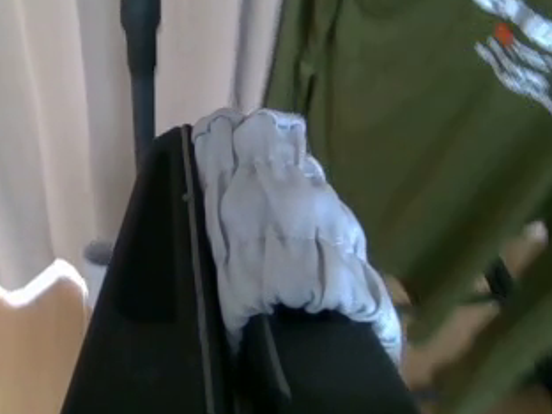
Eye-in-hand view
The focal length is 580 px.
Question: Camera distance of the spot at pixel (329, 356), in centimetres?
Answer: I'd estimate 8.3 cm.

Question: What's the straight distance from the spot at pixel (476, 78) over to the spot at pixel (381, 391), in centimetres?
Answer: About 52.3 cm apart.

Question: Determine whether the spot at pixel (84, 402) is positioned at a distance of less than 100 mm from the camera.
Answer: yes

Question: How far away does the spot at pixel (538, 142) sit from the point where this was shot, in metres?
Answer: I'd estimate 0.525 m.

